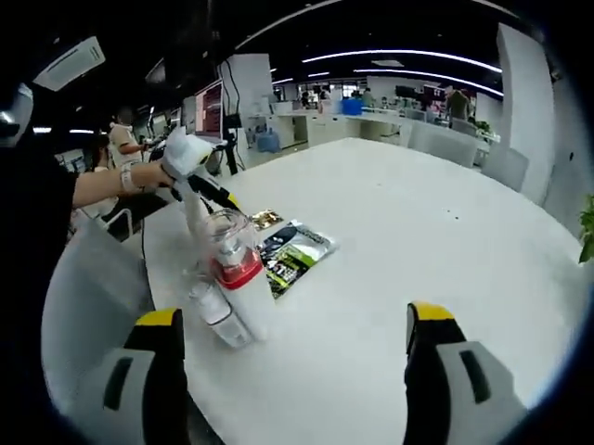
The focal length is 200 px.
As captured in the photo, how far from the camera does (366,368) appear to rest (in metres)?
0.162

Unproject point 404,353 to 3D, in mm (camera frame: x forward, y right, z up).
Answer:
(166, 130, -156)

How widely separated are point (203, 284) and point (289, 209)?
0.324 meters

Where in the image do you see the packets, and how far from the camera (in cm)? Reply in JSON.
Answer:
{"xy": [292, 252], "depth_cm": 33.0}

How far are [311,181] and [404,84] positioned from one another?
5625mm

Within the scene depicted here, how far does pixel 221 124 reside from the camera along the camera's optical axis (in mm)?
570

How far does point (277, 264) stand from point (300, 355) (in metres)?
0.153

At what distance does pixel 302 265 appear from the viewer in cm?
30.3

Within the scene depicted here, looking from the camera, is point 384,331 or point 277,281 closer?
point 384,331

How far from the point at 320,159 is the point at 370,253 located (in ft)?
1.665

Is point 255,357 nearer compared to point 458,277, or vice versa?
point 255,357

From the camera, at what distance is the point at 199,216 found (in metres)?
0.140

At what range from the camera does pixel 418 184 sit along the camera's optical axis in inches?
19.89

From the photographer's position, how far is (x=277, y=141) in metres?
3.380

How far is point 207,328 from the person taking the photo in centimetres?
22.0

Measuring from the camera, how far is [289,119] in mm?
3364

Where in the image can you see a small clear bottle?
(214,315)

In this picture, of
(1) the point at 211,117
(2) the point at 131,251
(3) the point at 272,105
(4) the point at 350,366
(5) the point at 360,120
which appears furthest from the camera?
(3) the point at 272,105

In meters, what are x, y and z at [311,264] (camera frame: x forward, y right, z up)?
(0.302, 0.026, -0.067)
